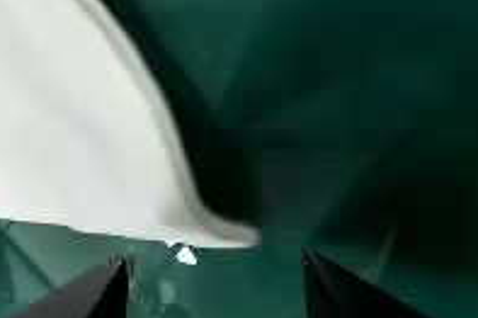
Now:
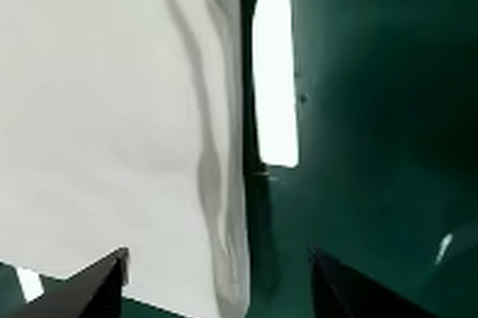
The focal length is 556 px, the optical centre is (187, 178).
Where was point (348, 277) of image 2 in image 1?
on the gripper
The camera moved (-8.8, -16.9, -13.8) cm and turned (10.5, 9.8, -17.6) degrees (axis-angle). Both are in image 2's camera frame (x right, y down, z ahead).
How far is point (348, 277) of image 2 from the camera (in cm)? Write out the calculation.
In image 1: it moves with the camera, so can't triangulate
Depth by eye ≈ 16.6 cm
